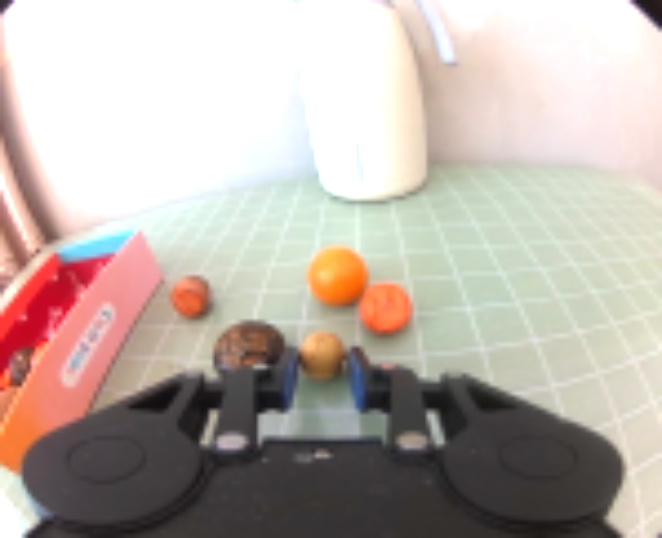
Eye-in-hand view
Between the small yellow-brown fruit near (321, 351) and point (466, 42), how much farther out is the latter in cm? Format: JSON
{"value_cm": 15.4}

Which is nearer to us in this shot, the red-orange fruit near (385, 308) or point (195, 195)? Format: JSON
{"value": "red-orange fruit near (385, 308)"}

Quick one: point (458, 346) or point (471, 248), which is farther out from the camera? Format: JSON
{"value": "point (471, 248)"}

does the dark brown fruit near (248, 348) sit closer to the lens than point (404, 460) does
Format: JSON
{"value": false}

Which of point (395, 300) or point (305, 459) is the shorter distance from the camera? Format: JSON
{"value": "point (305, 459)"}

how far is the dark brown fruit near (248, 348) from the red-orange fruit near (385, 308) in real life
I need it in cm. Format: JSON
{"value_cm": 8.0}

